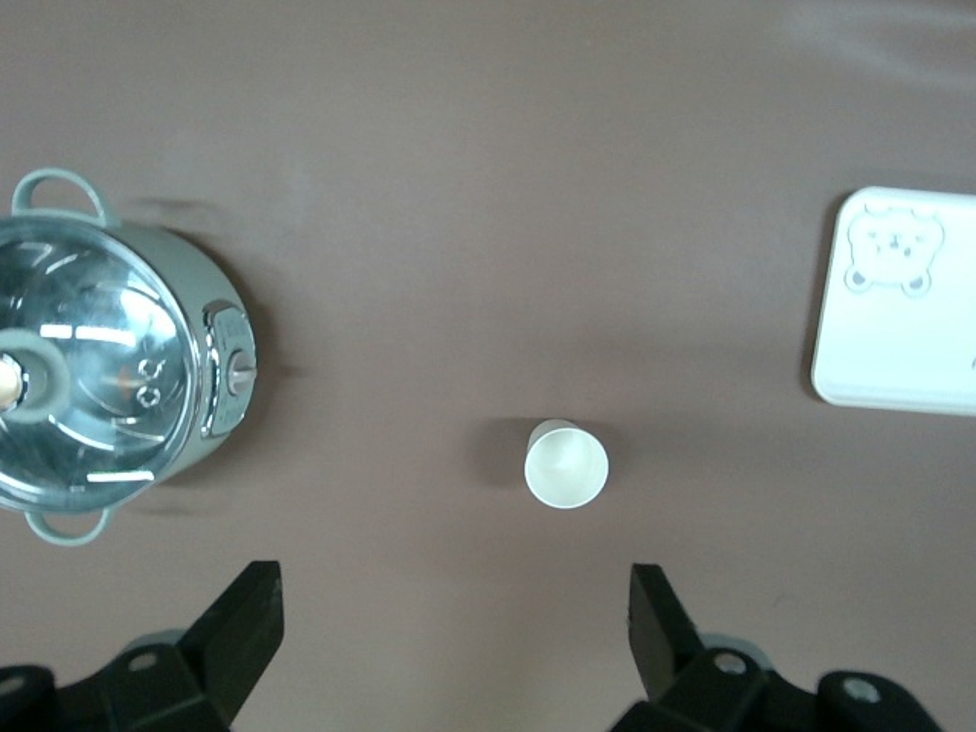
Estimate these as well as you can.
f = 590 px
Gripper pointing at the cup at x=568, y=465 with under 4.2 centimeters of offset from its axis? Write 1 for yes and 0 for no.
0
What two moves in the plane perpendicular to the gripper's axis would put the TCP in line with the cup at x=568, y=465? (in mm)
79 millimeters right / 58 millimeters down.
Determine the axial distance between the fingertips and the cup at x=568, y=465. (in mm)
382 millimeters forward.
